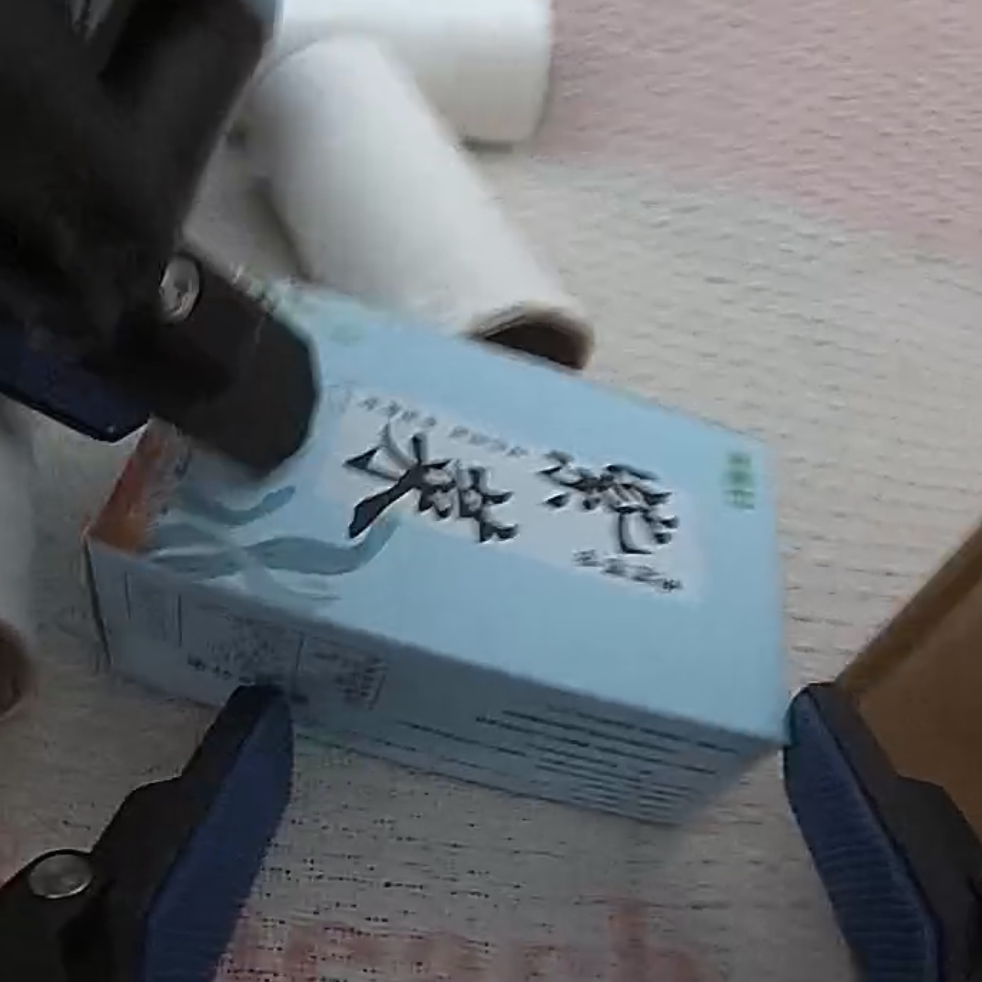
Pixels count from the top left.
the light blue box distance to camera ... 11.9 centimetres
the light blue box width estimate ... 6.6 centimetres
